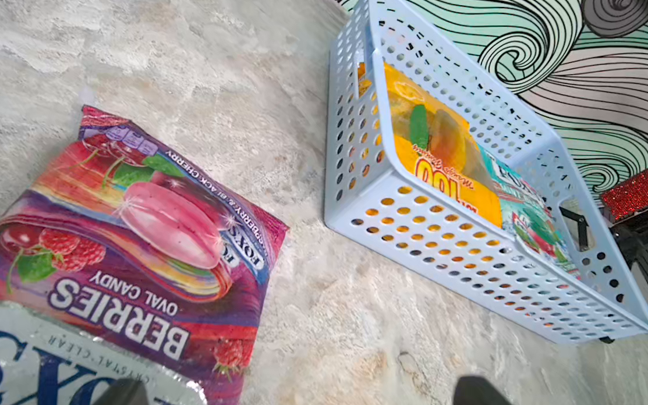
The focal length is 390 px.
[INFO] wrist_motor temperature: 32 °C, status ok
**i need the depth for the spot at 319,249
Report lengths in cm.**
Roughly 28.3 cm

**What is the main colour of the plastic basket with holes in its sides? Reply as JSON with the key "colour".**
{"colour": "light blue"}

**From where the camera stands, is the spot at 525,148 or the spot at 237,88 closer?**
The spot at 237,88

**Figure out whether the spot at 556,31 or the light blue basket at pixel 444,235 is nearer the camera.**
The light blue basket at pixel 444,235

**Is the spot at 130,346 in excess of 7.4 cm from the lens? Reply YES or NO.**
YES

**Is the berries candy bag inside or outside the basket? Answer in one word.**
Outside

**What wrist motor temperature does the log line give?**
32 °C

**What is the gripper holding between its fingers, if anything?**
Nothing

